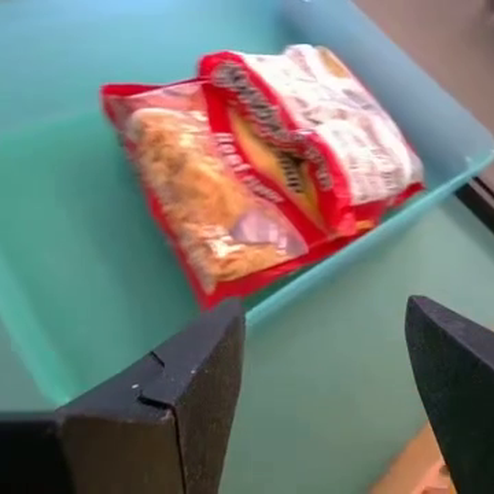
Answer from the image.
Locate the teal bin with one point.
[441, 163]

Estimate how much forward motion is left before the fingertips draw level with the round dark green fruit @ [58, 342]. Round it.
No round dark green fruit in view, so I can't say.

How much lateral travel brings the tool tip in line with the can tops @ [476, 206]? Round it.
I don't see the can tops anywhere in the frame.

